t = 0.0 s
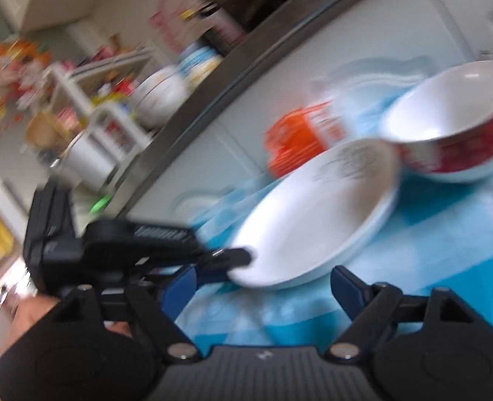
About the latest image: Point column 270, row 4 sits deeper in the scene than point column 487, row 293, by 34 centimetres.
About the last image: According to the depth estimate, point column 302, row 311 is 16 centimetres from the camera.
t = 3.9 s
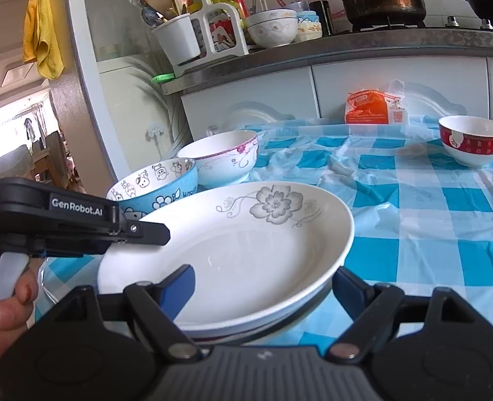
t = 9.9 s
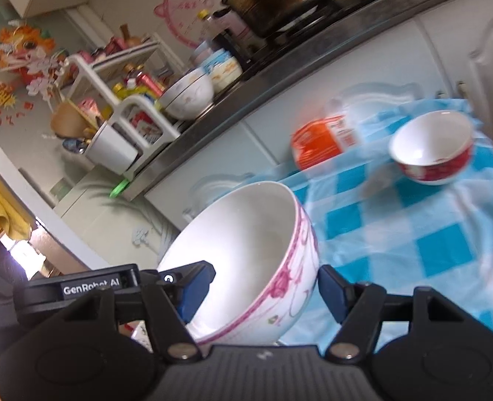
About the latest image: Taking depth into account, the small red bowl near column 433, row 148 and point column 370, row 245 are 14 centimetres apart.
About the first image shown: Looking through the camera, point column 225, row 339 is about 20 centimetres away.
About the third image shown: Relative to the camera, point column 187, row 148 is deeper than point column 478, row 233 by 38 centimetres.
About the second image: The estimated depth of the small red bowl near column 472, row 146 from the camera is 23 centimetres.
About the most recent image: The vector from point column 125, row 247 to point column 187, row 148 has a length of 35 centimetres.
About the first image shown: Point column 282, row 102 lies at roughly 37 centimetres from the camera.
